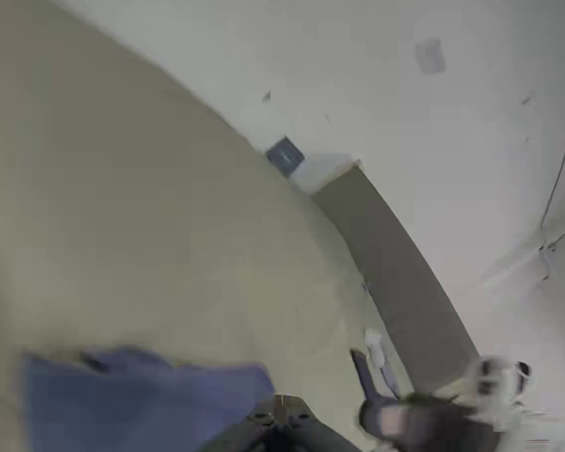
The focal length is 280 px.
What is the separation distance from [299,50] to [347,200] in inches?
29.33

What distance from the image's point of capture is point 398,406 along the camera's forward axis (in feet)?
0.534

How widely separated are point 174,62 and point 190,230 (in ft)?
2.730

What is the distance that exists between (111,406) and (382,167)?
5.785ft

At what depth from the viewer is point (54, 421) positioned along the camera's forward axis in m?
0.120

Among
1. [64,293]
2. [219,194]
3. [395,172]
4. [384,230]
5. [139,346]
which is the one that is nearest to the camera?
[64,293]

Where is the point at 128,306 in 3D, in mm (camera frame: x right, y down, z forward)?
(-158, 76, 253)

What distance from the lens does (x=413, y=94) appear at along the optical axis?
1.325 metres

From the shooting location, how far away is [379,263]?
115.2 centimetres

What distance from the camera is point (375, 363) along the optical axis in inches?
30.14

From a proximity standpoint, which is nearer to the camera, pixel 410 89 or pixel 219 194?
pixel 219 194

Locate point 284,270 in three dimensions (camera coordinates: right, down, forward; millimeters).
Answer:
(4, 100, 635)

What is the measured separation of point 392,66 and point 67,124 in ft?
4.394

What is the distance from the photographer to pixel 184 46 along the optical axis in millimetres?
885

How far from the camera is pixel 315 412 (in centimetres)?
39.0

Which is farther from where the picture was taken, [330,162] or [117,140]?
[330,162]

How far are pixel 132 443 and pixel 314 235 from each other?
0.926 m

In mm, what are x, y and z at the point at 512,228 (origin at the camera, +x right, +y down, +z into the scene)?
(3222, -126, 3148)

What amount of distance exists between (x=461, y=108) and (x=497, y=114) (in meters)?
0.416

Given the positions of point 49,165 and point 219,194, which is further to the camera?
point 219,194

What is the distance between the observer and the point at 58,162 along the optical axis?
274 millimetres

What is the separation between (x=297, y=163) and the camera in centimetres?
147.0

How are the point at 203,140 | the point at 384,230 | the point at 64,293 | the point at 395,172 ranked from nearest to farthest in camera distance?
the point at 64,293
the point at 203,140
the point at 384,230
the point at 395,172
